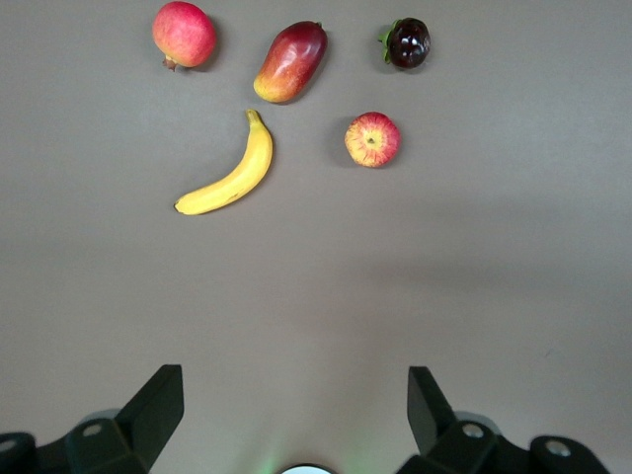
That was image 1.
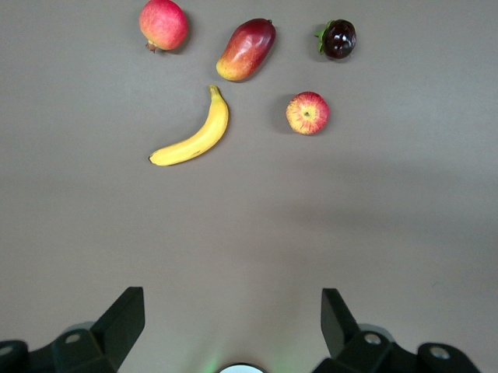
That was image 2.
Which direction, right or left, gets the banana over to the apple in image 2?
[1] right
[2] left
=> [1] right
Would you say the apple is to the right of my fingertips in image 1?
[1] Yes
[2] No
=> [1] Yes
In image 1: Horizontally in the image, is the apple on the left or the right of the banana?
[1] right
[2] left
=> [1] right
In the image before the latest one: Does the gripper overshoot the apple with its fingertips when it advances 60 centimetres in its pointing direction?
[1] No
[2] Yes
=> [2] Yes
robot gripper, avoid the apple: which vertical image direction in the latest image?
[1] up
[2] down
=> [2] down
